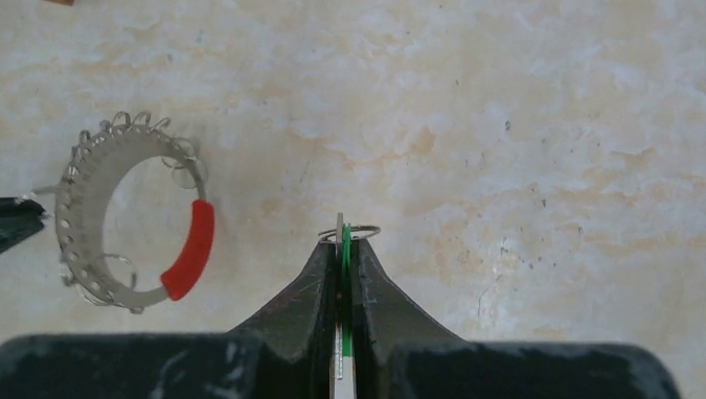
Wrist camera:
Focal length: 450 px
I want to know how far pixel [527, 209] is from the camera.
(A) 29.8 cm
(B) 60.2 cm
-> (A) 29.8 cm
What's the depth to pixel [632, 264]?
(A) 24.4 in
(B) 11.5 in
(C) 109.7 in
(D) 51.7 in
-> (B) 11.5 in
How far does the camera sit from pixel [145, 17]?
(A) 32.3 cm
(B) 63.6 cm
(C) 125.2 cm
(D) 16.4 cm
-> (A) 32.3 cm
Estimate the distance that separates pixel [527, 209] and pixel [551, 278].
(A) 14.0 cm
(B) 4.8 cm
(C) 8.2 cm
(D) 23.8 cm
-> (B) 4.8 cm
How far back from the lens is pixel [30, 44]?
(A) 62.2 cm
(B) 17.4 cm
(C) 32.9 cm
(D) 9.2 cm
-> (C) 32.9 cm
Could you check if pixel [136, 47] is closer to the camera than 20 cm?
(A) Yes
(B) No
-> (B) No
